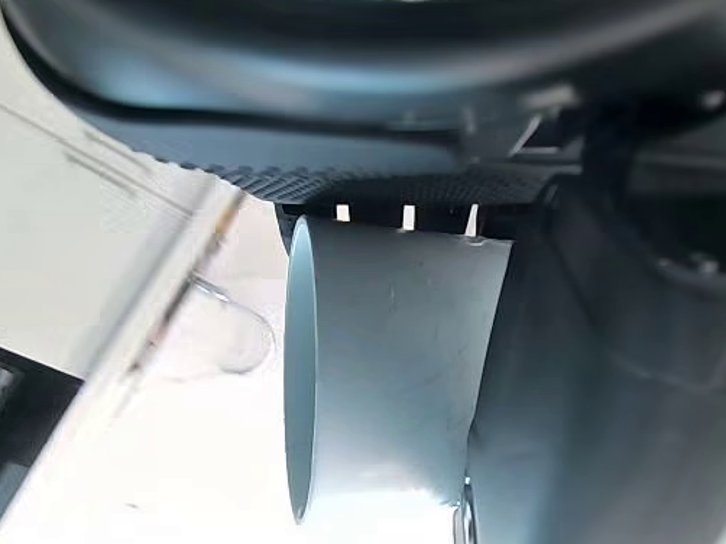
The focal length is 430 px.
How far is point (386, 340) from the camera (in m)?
0.088
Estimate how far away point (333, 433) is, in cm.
8.4
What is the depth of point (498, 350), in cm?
6.6
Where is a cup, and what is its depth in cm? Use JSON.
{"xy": [394, 360], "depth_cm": 8.7}
